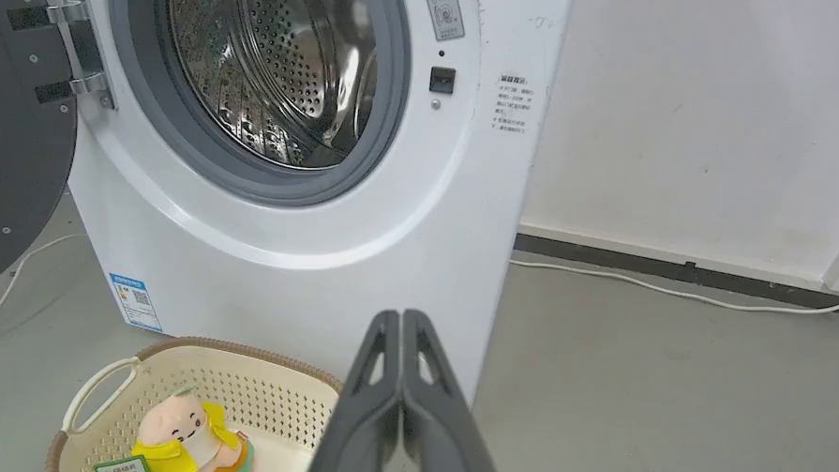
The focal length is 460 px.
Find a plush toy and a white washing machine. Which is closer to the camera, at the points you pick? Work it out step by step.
Plush toy: at (198, 454), depth ≈ 51.5 cm
White washing machine: at (302, 100), depth ≈ 84.9 cm
Comparison: 51.5 < 84.9
Closer: plush toy
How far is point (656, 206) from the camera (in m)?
0.933
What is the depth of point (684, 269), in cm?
98.5
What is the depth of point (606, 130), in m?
0.878
